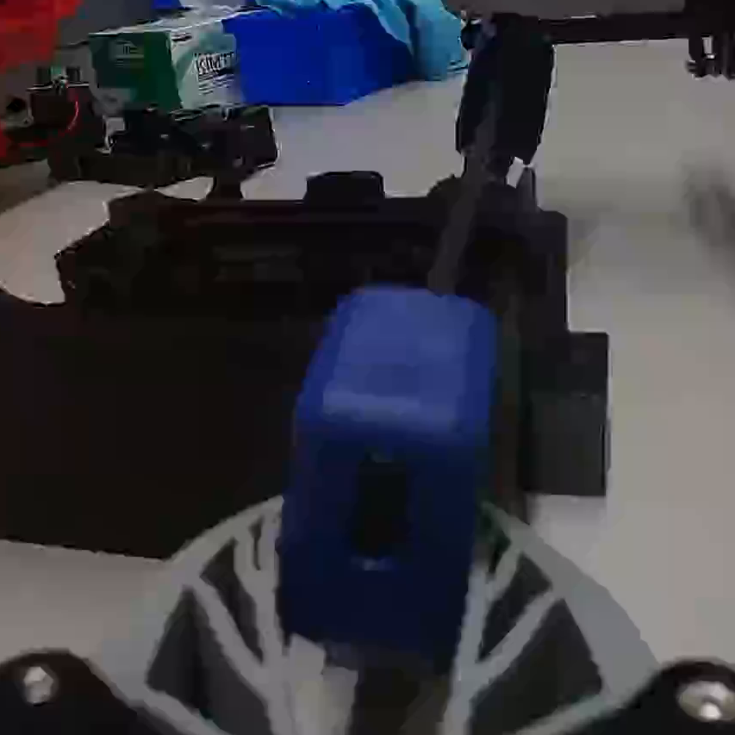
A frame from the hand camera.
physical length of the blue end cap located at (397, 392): 5.0 centimeters
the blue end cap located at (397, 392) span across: 2.4 centimeters
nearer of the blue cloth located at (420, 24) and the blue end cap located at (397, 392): the blue end cap
